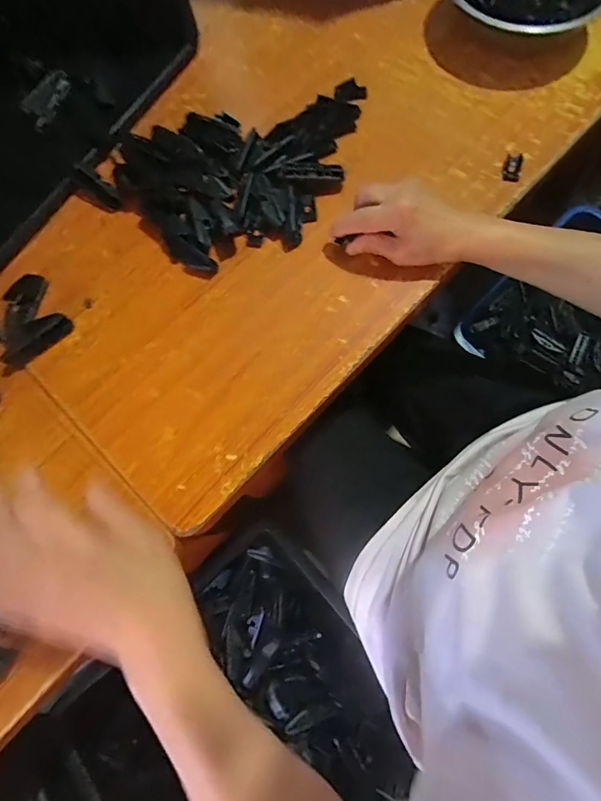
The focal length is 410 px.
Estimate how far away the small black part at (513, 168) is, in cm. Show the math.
Endpoints: (519, 153), (512, 183)
Physical size ≈ 3.5 cm
Size in the image = √((519 − 512)² + (183 − 153)²) = 31 px
Depth = focal length × physical size ÷ size in the image = 410 × 3.5 ÷ 31 = 46.3 cm
